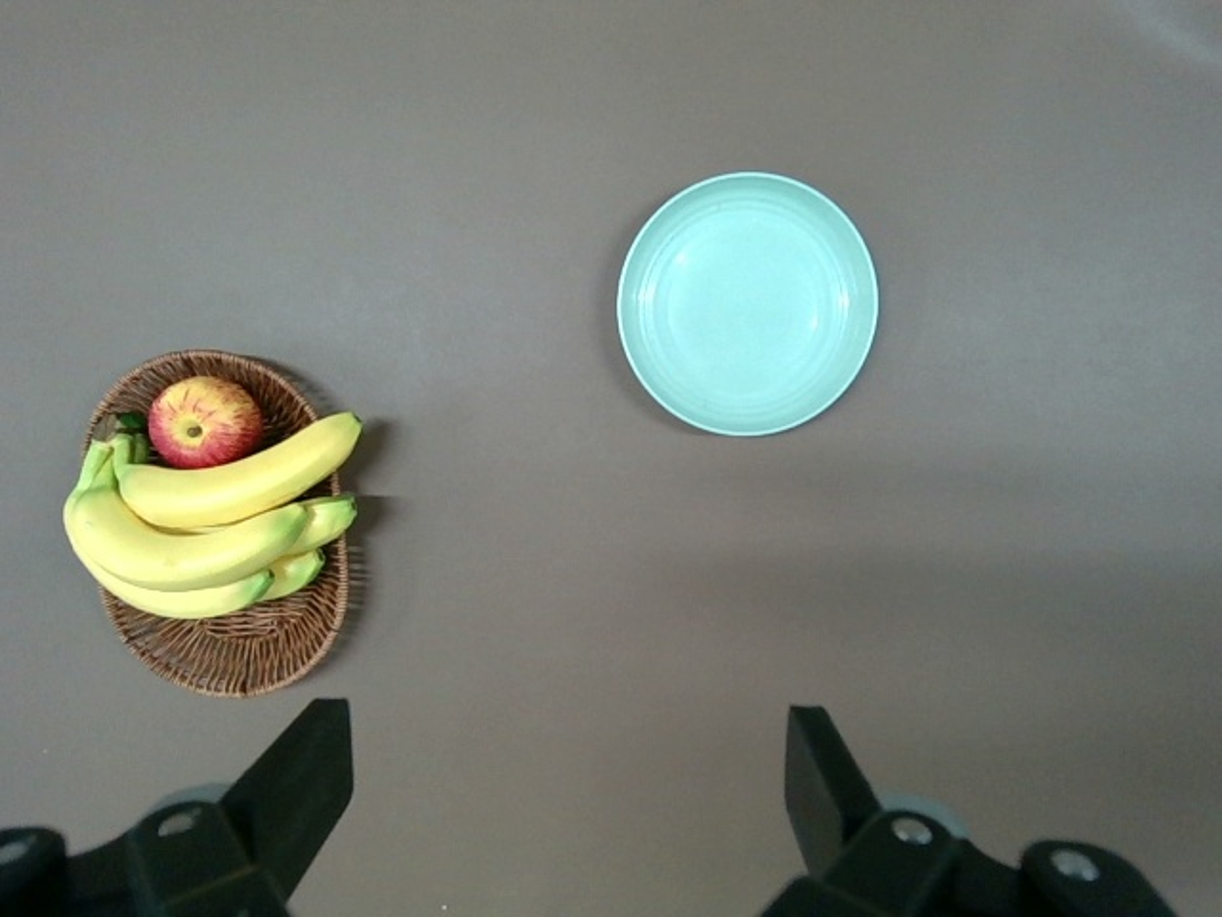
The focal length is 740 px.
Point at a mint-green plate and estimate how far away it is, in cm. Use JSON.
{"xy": [749, 285], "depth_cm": 58.3}
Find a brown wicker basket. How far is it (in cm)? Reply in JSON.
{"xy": [256, 650], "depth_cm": 61.0}
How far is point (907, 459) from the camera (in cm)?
59.9
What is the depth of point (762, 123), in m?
0.57
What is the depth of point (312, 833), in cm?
13.2
